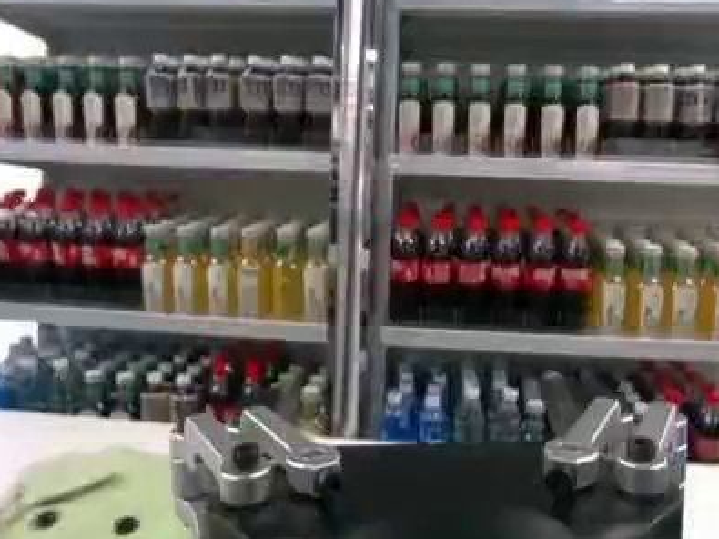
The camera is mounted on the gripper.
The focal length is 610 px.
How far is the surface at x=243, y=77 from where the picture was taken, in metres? 1.324 m
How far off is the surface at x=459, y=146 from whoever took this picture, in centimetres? 128.4 cm
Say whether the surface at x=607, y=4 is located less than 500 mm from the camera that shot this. No
